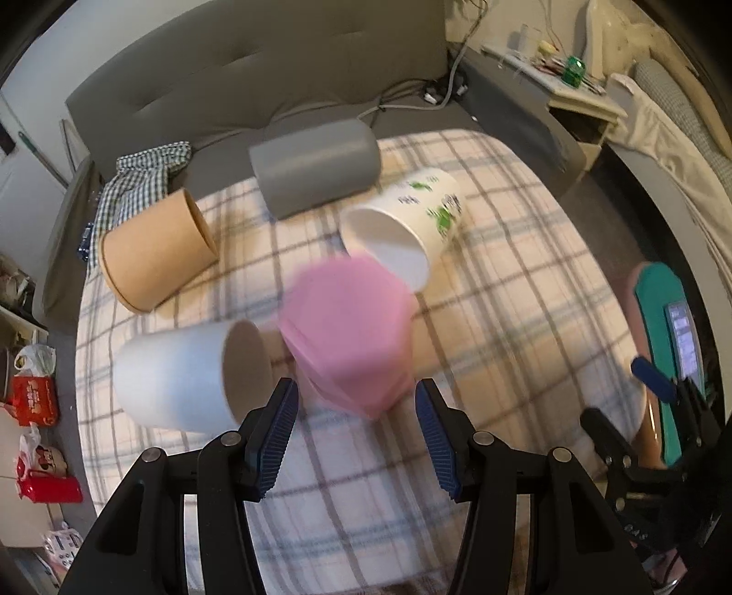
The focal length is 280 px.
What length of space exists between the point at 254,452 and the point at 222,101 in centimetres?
86.2

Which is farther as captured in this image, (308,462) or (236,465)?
(308,462)

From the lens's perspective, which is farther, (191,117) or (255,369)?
(191,117)

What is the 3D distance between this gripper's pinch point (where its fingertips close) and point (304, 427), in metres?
0.073

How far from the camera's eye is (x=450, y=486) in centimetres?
6.6

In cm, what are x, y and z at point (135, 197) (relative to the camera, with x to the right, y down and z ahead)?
(-55.7, -29.2, 50.2)

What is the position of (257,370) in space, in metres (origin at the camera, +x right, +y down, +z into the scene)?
(-0.066, 0.038, 0.180)

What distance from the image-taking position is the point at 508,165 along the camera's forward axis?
0.256 metres

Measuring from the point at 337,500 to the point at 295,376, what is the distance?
9.2cm

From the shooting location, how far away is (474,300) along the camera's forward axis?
7.97 inches

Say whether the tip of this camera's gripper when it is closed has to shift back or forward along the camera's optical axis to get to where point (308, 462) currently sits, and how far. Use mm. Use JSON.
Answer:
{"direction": "forward", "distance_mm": 39}

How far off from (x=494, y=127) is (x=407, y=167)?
54.0 centimetres

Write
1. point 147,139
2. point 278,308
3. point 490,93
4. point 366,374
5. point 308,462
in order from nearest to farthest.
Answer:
1. point 366,374
2. point 308,462
3. point 278,308
4. point 490,93
5. point 147,139

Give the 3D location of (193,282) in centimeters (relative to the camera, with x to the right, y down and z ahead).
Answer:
(-15.1, -2.9, 22.9)

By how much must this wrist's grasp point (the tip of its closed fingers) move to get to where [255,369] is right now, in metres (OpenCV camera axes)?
(-0.067, 0.002, 0.046)

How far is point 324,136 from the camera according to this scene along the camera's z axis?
0.191 m

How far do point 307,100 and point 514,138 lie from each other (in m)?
0.565

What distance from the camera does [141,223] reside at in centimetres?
16.5

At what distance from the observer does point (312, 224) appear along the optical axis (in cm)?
23.9

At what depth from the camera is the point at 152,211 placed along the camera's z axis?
0.558 feet

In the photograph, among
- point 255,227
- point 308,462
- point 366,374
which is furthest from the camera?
point 255,227

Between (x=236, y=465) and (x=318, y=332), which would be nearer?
(x=236, y=465)

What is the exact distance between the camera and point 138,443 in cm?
17.6

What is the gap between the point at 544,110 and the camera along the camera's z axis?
1.357 feet

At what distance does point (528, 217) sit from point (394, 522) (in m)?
0.286

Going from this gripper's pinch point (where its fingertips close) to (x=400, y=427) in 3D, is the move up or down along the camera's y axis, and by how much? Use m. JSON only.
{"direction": "down", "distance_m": 0.040}

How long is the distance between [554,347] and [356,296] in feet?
0.584
